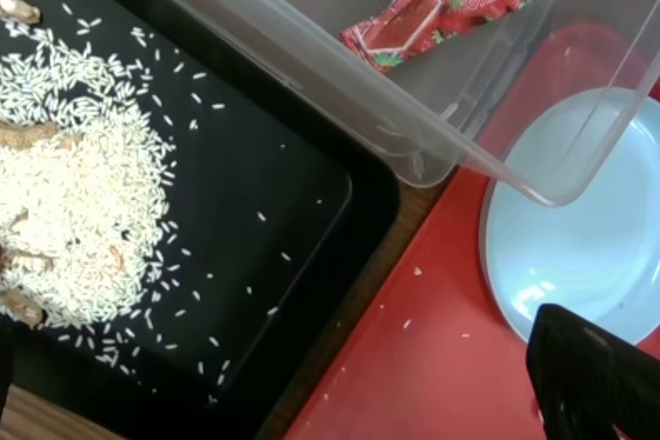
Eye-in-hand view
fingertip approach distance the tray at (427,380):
7.0 in.
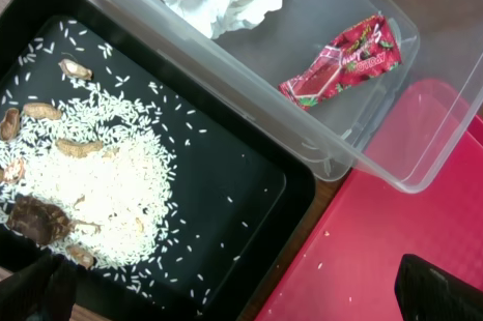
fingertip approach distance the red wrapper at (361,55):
10.2 in.
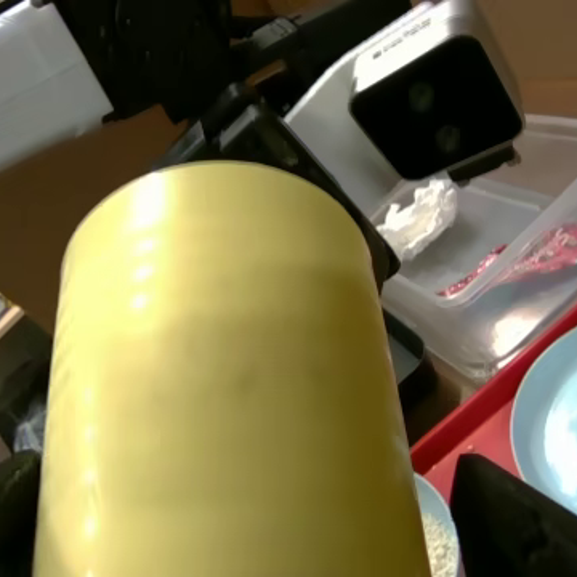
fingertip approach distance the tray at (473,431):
9.7 in.
